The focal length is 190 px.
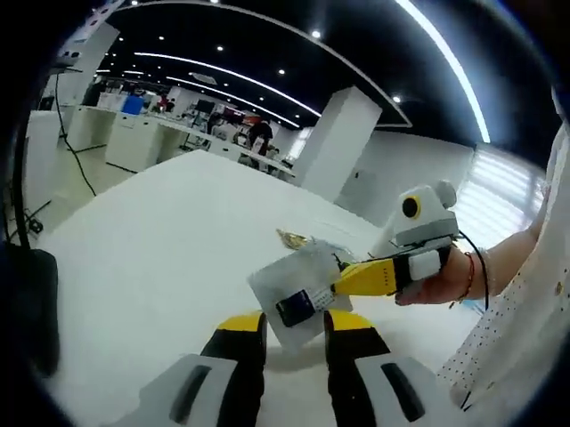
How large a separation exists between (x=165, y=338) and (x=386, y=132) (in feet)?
13.567

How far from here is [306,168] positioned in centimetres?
282.8

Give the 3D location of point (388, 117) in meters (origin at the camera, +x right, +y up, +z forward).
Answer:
(1.780, 2.017, 2.772)

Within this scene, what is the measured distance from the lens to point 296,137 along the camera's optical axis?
5.043 meters

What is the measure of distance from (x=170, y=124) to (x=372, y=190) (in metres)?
3.401

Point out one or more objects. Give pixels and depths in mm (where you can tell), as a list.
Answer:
- white table [152,231]: 167 mm
- clear plastic sachet [298,298]

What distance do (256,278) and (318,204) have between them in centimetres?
81.9

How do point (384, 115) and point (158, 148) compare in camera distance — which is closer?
point (158, 148)

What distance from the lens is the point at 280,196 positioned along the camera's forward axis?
26.03 inches

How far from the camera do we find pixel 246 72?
10.937ft

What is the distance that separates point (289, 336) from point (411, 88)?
2.927 m

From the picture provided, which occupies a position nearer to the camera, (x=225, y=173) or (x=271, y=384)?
(x=271, y=384)

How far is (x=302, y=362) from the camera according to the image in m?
0.122

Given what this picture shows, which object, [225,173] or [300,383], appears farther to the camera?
[225,173]

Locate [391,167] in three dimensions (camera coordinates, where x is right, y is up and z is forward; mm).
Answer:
(1714, 1016, 2871)

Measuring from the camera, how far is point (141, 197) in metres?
0.206

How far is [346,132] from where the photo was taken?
261.7 cm

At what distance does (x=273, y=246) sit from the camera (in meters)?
0.286
